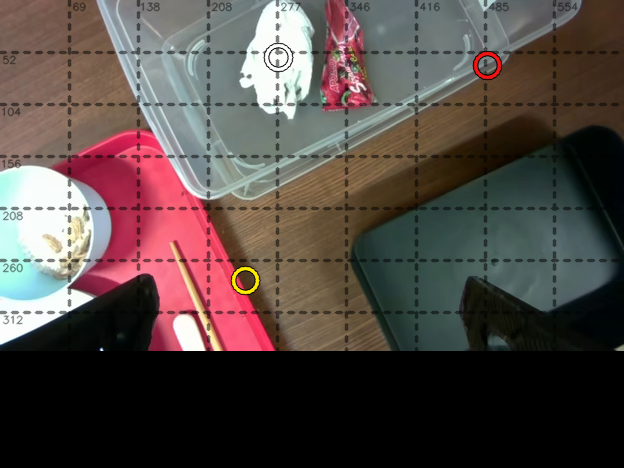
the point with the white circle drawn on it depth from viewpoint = 297 mm.
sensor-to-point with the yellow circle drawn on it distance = 319 mm.
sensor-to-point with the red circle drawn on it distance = 326 mm.
